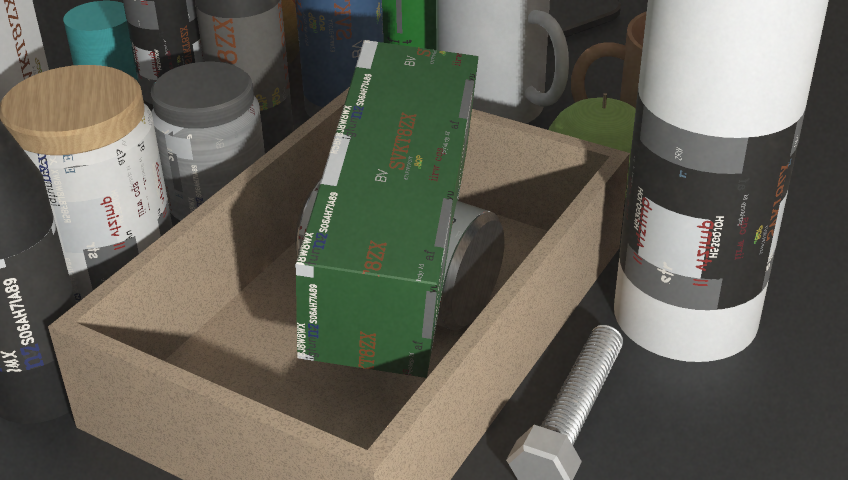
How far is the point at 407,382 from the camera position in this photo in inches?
26.02

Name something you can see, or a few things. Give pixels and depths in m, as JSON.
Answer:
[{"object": "bolt", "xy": [567, 413], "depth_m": 0.610}]

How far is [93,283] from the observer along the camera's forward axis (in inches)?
26.27

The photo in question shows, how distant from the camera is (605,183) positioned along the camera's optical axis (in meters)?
0.692

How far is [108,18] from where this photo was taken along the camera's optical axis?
0.924 meters

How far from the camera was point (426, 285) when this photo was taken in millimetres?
557

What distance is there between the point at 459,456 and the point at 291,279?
18.9 cm

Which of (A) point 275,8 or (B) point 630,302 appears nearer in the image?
(B) point 630,302

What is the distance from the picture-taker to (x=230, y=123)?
0.744 m

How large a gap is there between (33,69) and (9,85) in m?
0.034

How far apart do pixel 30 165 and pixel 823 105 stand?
0.613 meters

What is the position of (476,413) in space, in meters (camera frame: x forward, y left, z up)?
(0.611, -0.028, -0.092)

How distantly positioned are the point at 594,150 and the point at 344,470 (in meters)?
0.292

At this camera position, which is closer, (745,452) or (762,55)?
(762,55)

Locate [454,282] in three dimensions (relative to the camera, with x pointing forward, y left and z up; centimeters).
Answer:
(65.2, -1.7, -2.4)

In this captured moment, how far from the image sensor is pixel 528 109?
2.902 ft

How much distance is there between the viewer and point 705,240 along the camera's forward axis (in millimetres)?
622
